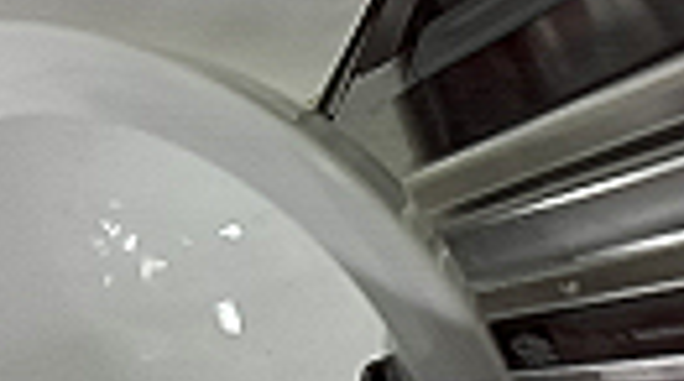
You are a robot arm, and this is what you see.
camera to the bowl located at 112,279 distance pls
176 mm
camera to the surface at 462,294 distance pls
102 mm
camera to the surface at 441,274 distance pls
101 mm
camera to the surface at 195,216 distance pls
167 mm
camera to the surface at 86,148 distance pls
148 mm
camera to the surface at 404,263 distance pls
100 mm
